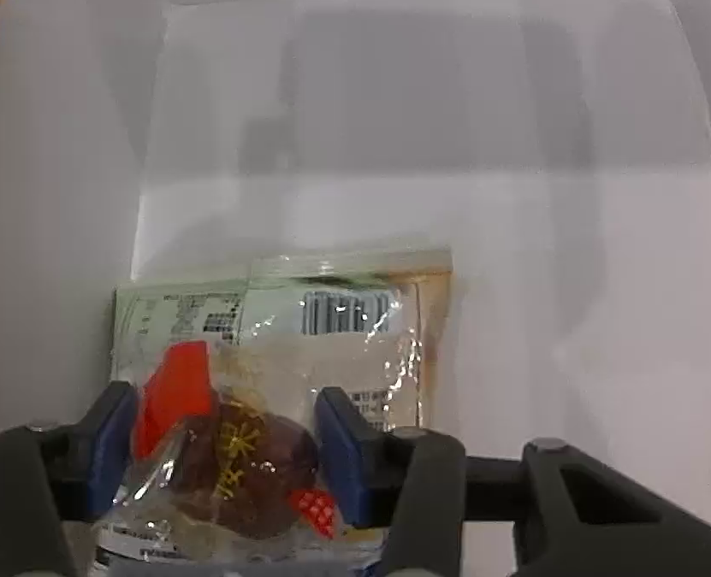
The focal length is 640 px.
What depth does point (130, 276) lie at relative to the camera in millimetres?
217

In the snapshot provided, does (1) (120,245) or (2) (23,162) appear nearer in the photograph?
(2) (23,162)

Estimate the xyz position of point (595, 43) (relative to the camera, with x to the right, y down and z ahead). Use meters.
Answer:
(0.093, -0.089, 0.215)

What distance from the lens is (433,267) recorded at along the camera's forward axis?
204mm

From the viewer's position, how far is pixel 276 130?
0.726 ft

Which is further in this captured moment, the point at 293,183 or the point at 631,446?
the point at 293,183

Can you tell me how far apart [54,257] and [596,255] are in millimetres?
172

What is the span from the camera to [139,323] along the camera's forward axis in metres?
0.207

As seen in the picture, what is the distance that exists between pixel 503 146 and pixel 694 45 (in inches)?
3.72

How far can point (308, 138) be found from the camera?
0.219 meters

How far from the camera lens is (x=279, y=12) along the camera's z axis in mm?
233

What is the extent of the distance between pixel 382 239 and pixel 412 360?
0.041m

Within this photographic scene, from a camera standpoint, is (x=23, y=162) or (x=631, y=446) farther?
(x=631, y=446)

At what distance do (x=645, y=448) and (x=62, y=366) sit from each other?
0.186 m

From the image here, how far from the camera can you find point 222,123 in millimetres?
224

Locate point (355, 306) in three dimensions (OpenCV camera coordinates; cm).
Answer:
(0.0, 0.6, 19.9)

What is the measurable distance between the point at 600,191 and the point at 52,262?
0.179 m

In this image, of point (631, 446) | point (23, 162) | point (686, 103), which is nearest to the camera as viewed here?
point (23, 162)

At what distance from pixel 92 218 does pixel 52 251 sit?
24 mm

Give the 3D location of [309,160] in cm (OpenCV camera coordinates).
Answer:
(-1.5, -4.4, 21.7)

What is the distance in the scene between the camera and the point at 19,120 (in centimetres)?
16.0

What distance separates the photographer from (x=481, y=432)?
7.52 inches

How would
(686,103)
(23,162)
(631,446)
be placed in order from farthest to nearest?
(686,103) > (631,446) > (23,162)
